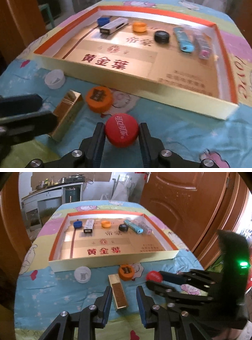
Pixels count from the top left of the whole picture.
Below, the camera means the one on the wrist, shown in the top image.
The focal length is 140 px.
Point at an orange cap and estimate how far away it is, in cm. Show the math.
Location: (99, 98)
Endpoints: (88, 107), (111, 91)
Span in the image = sqrt((111 - 88)**2 + (107 - 91)**2) = 28 px
Physical span ~ 3.1 cm
Depth = focal length * physical span / span in the image = 140 * 3.1 / 28 = 15.5 cm
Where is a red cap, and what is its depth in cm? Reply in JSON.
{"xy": [122, 133], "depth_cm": 11.2}
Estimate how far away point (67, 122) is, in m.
0.141
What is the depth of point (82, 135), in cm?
13.8
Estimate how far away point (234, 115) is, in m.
0.134
